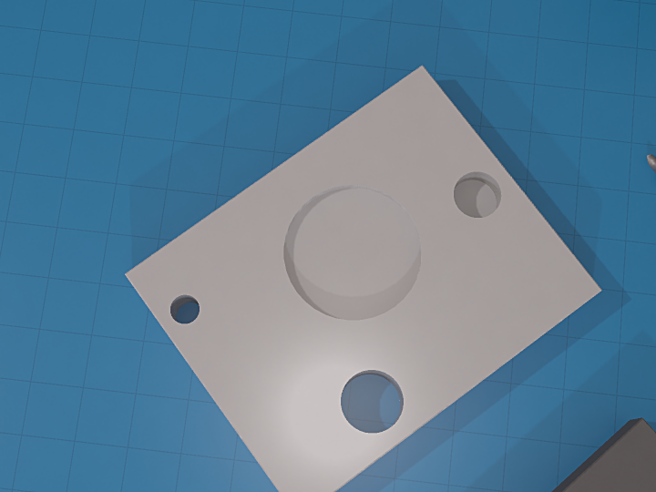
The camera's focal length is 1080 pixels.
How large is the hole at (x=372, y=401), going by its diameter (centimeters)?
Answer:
about 2 centimeters
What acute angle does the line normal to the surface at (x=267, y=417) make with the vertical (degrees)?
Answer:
about 0°
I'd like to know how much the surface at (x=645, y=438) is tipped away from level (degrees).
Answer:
about 0°
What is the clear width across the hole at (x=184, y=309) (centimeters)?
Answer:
about 1 centimeter
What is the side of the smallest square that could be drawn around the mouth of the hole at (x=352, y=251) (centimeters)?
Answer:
about 5 centimeters
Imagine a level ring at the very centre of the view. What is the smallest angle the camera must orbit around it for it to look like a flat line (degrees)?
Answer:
about 78°
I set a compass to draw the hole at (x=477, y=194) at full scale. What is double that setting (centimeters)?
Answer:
about 2 centimeters
